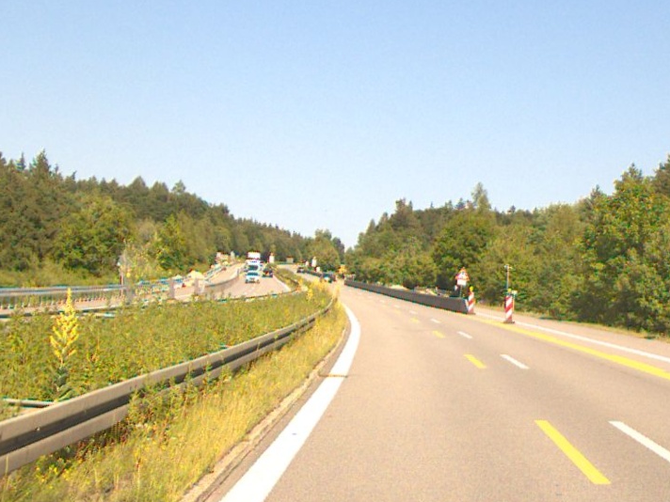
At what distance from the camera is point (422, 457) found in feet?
44.7

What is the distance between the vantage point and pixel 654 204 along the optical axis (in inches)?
2785

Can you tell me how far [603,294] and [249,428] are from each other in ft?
212

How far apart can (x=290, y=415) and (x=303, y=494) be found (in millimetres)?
6603

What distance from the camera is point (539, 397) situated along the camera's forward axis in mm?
20677

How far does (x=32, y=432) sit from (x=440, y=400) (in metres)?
11.5

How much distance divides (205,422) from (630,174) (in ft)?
202

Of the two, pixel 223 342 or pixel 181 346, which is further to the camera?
pixel 223 342

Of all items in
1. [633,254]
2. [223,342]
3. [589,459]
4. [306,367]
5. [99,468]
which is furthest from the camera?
[633,254]

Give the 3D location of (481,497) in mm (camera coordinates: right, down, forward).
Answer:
(1064, 1711, 10974)

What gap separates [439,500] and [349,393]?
1070cm

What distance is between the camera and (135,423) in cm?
1185

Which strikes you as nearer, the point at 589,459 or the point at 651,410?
the point at 589,459

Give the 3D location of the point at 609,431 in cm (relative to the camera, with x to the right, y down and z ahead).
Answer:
(293, 183, 1600)

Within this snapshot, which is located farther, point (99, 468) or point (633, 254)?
point (633, 254)

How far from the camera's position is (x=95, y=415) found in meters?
10.7

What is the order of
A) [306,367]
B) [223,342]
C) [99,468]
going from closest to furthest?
[99,468] → [223,342] → [306,367]

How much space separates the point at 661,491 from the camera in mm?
11227

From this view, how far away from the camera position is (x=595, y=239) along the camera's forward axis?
71107 millimetres

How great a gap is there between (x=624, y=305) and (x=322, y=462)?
187 ft

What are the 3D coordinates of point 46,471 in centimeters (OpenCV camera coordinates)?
(-169, 124, 913)

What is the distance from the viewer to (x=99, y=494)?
10180mm

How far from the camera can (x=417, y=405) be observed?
64.0ft
